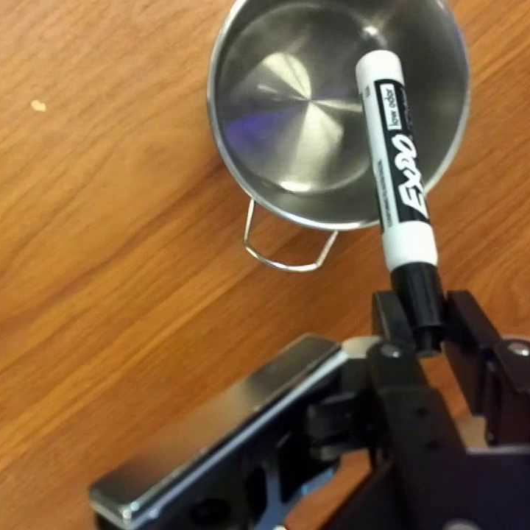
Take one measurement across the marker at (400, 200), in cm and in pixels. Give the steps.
Actual span ≈ 1.5 cm
Edges: (379, 205), (424, 196)
Span in the image = √((424 − 379)² + (205 − 196)²) = 46 px
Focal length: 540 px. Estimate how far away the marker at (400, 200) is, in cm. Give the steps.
Depth = focal length × actual span ÷ span in the image = 540 × 1.5 ÷ 46 = 17.6 cm
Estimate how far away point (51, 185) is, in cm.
23.3
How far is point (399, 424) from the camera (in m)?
0.093
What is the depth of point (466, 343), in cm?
14.5
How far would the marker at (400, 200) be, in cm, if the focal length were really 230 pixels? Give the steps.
Depth = focal length × actual span ÷ span in the image = 230 × 1.5 ÷ 46 = 7.5 cm
